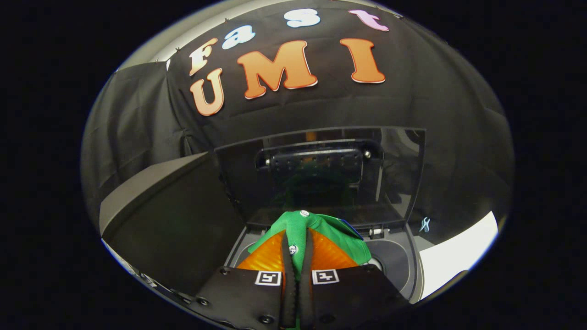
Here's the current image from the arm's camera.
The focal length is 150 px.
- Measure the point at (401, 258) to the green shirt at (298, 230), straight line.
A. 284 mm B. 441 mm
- A
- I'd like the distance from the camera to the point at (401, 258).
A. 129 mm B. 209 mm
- B
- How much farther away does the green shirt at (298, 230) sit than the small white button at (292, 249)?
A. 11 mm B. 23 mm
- B
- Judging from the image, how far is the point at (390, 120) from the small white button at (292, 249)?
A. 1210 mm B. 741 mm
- B
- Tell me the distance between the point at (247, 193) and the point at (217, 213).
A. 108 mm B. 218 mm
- A
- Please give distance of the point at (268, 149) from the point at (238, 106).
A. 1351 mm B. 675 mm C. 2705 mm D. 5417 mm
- B
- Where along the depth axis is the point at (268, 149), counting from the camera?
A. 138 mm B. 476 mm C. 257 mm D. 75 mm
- C
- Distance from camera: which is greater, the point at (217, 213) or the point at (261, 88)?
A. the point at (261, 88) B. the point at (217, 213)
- A
